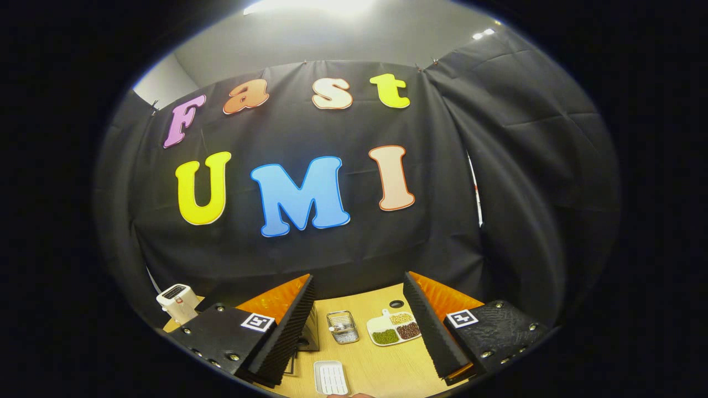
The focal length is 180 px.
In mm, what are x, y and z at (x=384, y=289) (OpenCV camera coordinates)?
(123, 417, 662)

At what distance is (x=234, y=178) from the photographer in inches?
21.72

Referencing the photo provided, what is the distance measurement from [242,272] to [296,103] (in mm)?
825

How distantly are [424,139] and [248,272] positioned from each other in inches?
40.39

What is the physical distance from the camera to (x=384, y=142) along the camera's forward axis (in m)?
0.72

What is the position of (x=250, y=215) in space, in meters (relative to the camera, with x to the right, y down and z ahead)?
(-0.383, 0.051, 0.569)

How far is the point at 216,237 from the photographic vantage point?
0.52m

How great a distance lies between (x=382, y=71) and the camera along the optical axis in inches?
29.47

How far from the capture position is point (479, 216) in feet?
2.24

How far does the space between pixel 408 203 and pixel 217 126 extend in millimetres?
932

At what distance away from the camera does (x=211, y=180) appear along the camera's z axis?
1.704ft

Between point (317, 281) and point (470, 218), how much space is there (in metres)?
0.74

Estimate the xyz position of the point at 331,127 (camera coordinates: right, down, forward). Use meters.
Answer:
(-0.096, -0.350, 0.663)

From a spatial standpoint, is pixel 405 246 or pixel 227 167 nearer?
pixel 227 167

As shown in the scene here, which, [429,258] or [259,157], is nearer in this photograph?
[259,157]

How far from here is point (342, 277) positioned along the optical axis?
651mm

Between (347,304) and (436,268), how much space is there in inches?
17.79

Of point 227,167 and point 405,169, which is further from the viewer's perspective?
point 405,169

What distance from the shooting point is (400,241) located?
2.359ft

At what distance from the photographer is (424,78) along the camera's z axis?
0.79 metres

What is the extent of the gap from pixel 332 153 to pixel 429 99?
0.68 meters
